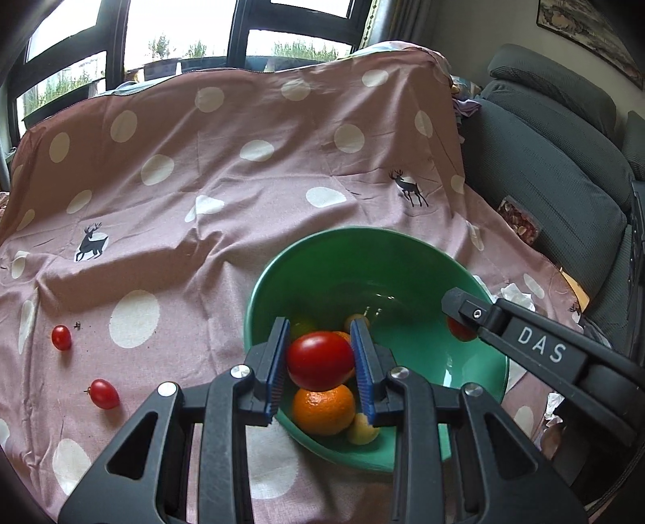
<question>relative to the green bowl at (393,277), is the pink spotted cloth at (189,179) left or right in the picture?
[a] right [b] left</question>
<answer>[b]</answer>
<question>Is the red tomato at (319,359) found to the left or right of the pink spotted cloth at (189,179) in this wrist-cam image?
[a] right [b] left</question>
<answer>[a]</answer>
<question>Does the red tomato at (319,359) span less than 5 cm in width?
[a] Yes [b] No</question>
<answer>[a]</answer>
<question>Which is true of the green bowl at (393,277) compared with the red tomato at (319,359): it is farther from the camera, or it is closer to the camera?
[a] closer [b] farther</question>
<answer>[b]</answer>
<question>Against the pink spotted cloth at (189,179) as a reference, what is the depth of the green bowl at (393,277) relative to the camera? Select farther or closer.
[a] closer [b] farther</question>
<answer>[a]</answer>
